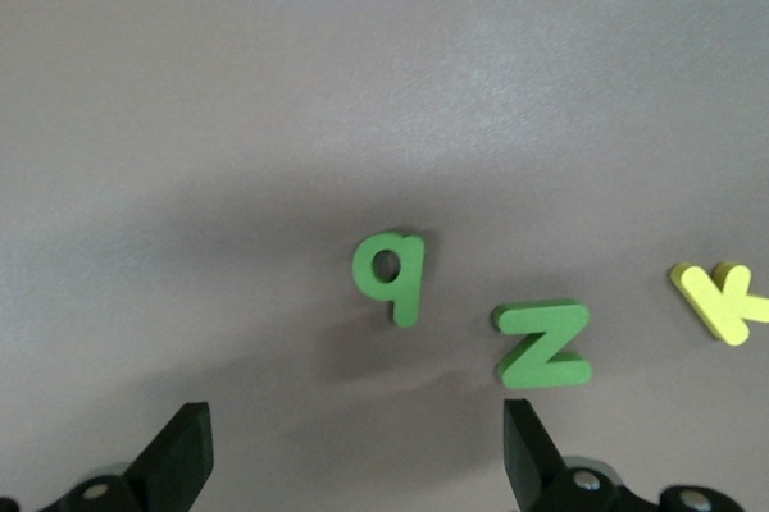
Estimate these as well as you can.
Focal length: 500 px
relative position of the small green letter at (401, 289) wrt fingertips in gripper coords
I need it in mm. -> right 15 millimeters, up 36 millimeters, forward 17 millimeters
